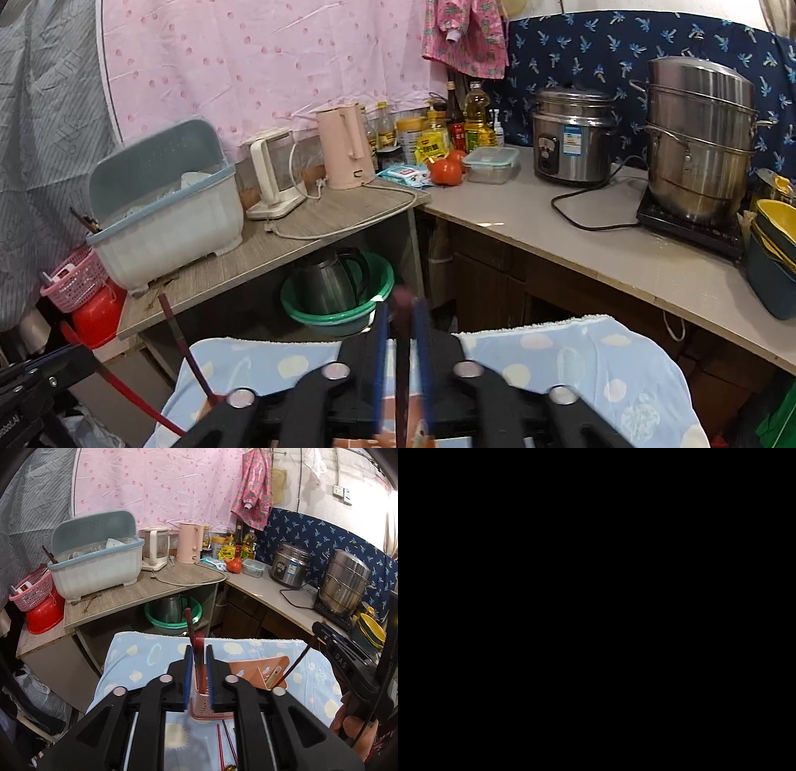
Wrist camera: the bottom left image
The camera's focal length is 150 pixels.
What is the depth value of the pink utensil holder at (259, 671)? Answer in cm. 26.0 centimetres.
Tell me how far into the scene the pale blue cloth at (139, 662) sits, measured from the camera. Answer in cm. 37.0 centimetres.
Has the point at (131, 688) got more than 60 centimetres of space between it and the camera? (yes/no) No.
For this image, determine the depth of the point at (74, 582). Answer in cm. 40.6 centimetres.
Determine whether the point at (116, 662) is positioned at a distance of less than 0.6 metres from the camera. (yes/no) Yes.
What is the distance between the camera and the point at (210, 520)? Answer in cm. 102.0 centimetres.
